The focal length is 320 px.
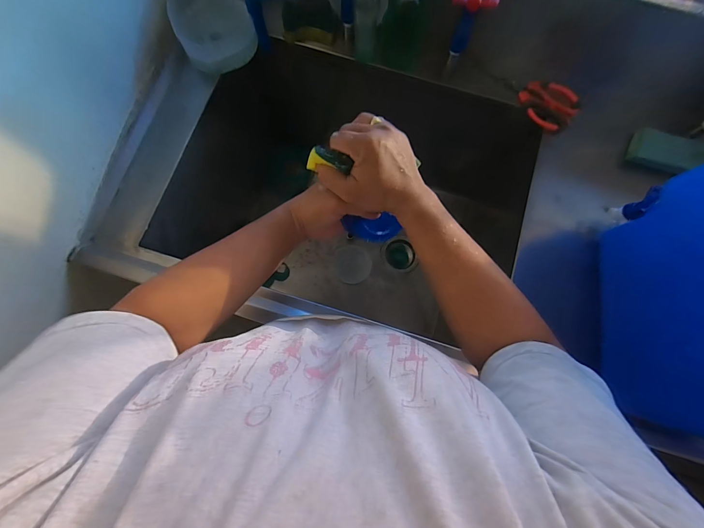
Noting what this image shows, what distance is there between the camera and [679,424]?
451 mm

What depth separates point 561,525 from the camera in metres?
0.147

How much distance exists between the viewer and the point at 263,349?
23.7 cm

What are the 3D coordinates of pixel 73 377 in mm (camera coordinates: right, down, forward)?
(-179, 73, 207)

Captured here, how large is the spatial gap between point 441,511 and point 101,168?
65.0 centimetres

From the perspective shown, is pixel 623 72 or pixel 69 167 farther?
pixel 623 72

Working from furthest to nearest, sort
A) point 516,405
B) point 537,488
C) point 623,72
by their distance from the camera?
point 623,72
point 516,405
point 537,488

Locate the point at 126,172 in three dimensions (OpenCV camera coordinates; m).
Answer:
(-0.385, -0.157, 0.553)

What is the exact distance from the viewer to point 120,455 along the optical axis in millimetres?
158

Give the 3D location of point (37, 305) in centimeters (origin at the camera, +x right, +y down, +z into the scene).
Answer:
(-45.6, 6.0, 46.9)

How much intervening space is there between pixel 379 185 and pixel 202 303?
0.703 ft

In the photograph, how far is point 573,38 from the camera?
1.759 feet

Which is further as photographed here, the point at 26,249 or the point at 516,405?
the point at 26,249

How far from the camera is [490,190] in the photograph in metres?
0.752

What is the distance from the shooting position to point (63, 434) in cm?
17.0

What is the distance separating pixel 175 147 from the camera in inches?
22.05

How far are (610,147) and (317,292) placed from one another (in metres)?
0.710

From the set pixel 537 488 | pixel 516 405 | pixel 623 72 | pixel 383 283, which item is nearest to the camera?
pixel 537 488

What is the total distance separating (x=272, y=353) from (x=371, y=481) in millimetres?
107

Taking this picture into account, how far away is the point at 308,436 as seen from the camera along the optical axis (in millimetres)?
193

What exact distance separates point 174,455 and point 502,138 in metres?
0.758

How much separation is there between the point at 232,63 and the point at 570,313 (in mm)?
765

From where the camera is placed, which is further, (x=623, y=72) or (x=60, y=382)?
(x=623, y=72)
